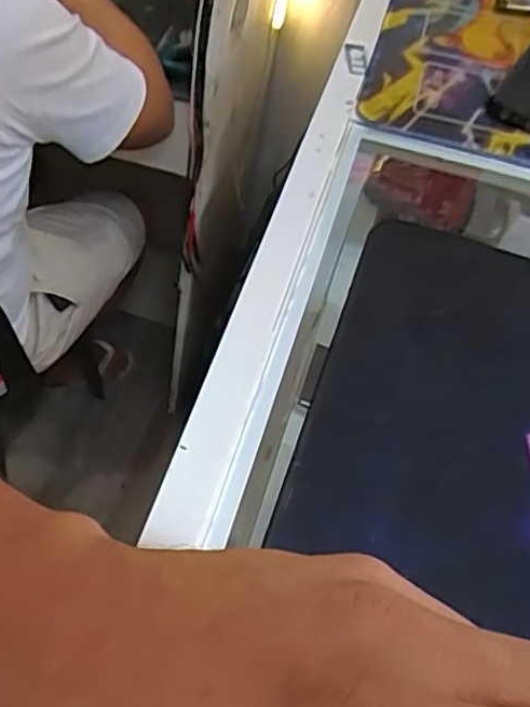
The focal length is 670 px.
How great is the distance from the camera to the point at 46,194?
131.5 centimetres

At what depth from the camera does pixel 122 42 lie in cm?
94.8

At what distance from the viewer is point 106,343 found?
167.8 cm

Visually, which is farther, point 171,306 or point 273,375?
point 171,306

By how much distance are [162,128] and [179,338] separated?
0.525 m

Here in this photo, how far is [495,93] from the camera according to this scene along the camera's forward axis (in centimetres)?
56.0

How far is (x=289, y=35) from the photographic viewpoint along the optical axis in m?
1.401

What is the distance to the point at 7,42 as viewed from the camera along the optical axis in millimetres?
722

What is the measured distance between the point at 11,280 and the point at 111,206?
33.1 cm

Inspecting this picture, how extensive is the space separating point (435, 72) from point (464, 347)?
269mm

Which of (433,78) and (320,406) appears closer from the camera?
(320,406)

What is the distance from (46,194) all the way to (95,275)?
0.277 metres

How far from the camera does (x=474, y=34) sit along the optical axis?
629 millimetres

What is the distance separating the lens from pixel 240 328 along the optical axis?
0.384 meters

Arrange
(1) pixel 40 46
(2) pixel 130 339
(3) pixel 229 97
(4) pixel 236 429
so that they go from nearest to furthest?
(4) pixel 236 429 < (1) pixel 40 46 < (3) pixel 229 97 < (2) pixel 130 339

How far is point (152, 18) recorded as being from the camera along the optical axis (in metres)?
1.132

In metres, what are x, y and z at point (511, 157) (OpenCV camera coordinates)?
(0.167, -0.133, 0.528)

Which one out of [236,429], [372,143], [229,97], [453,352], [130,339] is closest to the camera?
[236,429]

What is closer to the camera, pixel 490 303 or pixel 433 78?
pixel 490 303

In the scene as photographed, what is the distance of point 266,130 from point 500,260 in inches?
42.74

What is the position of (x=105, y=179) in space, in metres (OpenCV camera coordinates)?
(-0.299, -0.312, 1.261)

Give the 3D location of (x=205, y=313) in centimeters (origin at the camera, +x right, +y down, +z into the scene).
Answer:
(-12.9, -7.7, 141.2)

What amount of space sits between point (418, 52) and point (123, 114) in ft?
1.230
